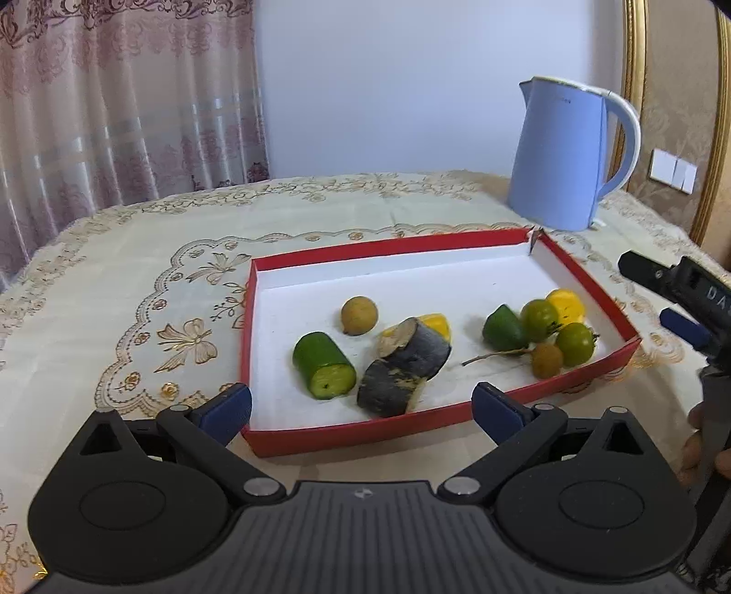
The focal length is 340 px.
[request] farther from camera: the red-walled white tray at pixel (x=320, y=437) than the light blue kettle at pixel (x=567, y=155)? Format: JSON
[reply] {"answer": false}
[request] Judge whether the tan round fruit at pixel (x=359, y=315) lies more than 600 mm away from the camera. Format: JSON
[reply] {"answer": false}
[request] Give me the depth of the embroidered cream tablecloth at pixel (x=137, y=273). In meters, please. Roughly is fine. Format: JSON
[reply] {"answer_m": 0.36}
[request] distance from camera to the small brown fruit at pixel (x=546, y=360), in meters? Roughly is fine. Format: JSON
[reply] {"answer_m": 0.23}
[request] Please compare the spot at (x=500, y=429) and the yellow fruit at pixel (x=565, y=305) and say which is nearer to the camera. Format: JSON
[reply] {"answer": "spot at (x=500, y=429)"}
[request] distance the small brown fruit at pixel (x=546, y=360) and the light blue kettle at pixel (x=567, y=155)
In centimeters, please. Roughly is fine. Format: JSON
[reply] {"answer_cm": 35}
